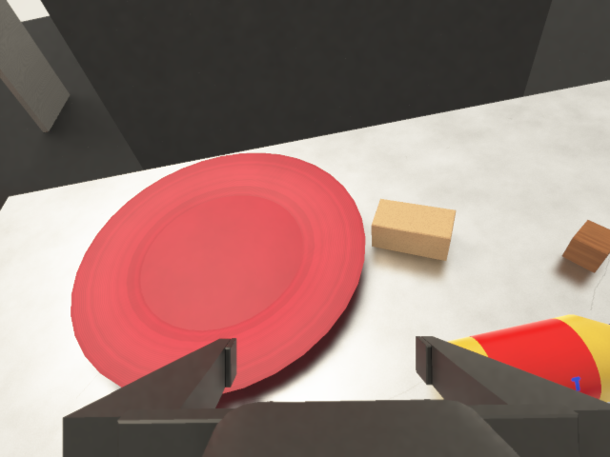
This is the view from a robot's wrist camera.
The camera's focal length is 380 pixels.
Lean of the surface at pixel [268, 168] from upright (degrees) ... 80 degrees
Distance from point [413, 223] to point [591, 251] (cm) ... 13 centimetres
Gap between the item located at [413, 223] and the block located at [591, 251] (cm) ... 8 centimetres
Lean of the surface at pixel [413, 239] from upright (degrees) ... 0 degrees
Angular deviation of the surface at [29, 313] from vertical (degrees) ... 90 degrees
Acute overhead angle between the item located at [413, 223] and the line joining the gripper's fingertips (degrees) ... 22 degrees
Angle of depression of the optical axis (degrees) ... 48 degrees
